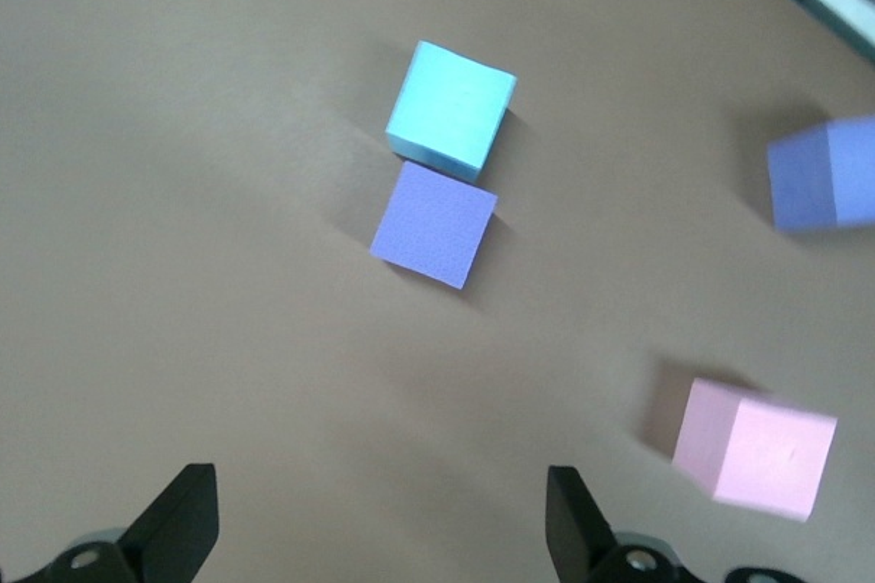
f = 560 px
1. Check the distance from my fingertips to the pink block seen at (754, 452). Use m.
0.280 meters.
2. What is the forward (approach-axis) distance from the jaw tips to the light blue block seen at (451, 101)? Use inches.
7.3 inches.
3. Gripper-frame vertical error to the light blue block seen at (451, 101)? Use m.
Up: 0.156 meters.
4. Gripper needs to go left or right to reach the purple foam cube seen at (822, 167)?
Right.
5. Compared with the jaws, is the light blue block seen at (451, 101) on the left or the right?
Right.
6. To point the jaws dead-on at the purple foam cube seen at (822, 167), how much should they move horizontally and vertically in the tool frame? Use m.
Right: 0.258 meters, up: 0.119 meters.
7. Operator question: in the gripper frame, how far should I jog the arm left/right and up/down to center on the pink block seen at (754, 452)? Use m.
Right: 0.215 meters, down: 0.054 meters.
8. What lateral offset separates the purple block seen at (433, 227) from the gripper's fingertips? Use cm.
Right: 2.0 centimeters.
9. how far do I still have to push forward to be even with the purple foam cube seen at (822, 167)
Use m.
0.187 meters.
